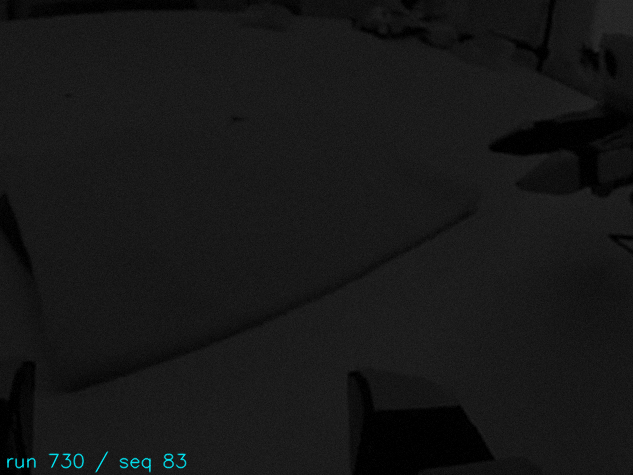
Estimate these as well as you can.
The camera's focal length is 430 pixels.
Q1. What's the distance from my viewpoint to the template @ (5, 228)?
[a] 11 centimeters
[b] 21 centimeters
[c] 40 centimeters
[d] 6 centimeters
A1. b

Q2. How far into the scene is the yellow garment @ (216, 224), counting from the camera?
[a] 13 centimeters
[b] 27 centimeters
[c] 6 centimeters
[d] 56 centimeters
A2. b

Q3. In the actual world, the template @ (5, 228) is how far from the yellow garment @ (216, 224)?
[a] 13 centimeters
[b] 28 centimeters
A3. a

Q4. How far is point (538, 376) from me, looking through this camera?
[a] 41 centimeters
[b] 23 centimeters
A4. b

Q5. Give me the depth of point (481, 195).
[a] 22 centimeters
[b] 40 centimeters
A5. b

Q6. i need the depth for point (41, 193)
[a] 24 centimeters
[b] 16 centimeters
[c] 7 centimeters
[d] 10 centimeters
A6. a

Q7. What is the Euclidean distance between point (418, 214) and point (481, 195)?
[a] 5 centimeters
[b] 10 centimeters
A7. b

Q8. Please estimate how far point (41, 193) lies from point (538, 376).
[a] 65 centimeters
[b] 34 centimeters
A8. b

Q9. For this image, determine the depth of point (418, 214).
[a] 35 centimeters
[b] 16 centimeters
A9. a

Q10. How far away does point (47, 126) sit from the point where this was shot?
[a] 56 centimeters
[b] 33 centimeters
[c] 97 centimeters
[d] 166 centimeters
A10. b

